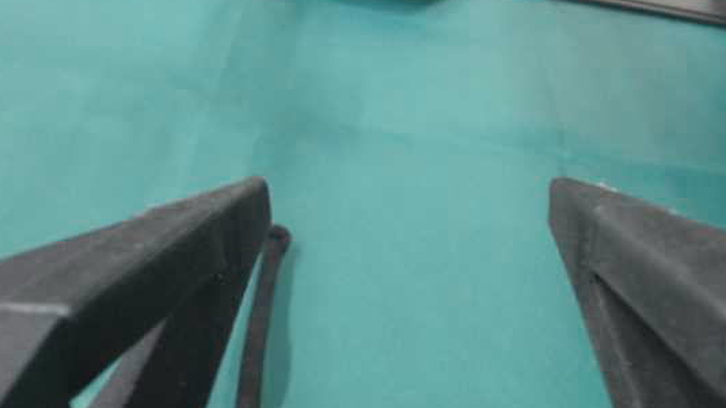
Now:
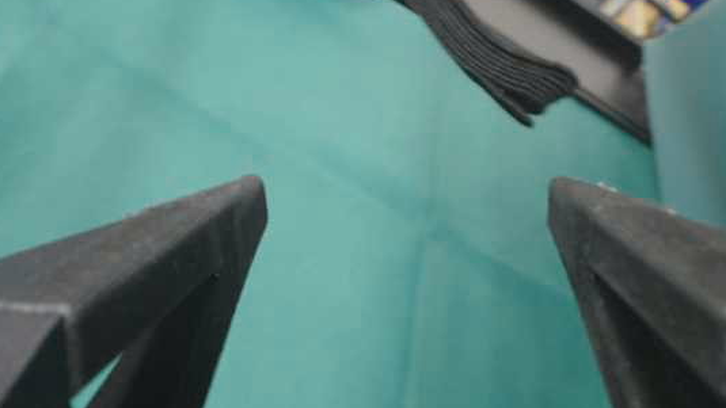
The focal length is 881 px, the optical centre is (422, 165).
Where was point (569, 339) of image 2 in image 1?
[725, 205]
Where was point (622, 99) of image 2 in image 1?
[717, 4]
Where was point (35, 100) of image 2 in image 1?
[224, 151]
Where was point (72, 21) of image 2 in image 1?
[230, 90]
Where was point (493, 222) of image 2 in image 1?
[623, 135]
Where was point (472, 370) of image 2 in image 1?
hidden
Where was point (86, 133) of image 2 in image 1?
[268, 162]
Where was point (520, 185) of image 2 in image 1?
[638, 100]
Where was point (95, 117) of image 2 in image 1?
[270, 150]
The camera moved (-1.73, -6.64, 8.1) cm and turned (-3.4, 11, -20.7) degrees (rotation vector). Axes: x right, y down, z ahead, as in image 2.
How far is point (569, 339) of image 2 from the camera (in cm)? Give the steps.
Same point in image 1: (725, 205)
Lens distortion: small
Corrected for the turn = (725, 205) rotated by (3.4, -11, 20.7) degrees = (526, 223)
Shift in y = 223 - 339 = -116 px
Pixels from centre = 223 - 165 = 58 px
Depth = (focal length * move down - pixels from centre * move ahead) / shift = (881 * (-6.64) - 58 * 8.1) / (-116) = (-5849.84 - 469.8) / (-116) = -6319.64 / (-116) = 54.5 cm
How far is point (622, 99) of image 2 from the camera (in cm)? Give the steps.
Same point in image 1: (717, 4)
Lens distortion: small
Corrected for the turn = (717, 4) rotated by (3.4, -11, 20.7) degrees = (588, 41)
Shift in y = 41 - 99 = -58 px
Pixels from centre = 41 - 165 = -124 px
Depth = (focal length * move down - pixels from centre * move ahead) / shift = (881 * (-6.64) - (-124) * 8.1) / (-58) = (-5849.84 - (-1004.4)) / (-58) = -4845.44 / (-58) = 83.5 cm
